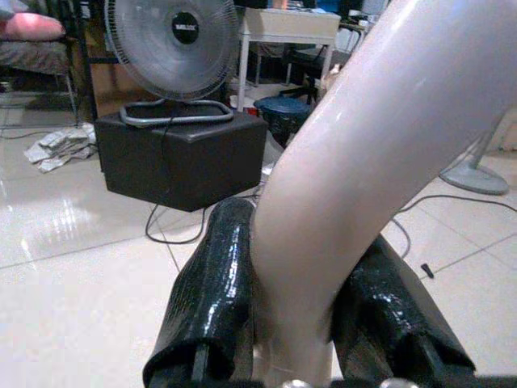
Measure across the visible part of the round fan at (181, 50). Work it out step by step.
Actual size: about 37.1 cm
Endpoints: (115, 50), (236, 50)
Size in pixels = 236 - 115 = 121 px
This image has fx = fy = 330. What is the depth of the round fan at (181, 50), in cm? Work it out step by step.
Depth = focal length * actual size / size in pixels = 330 * 37.1 / 121 = 101.2 cm
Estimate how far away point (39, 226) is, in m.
0.991
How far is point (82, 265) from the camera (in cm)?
88.9
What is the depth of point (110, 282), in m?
0.852
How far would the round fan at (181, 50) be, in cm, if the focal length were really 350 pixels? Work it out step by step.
Depth = focal length * actual size / size in pixels = 350 * 37.1 / 121 = 107.3 cm
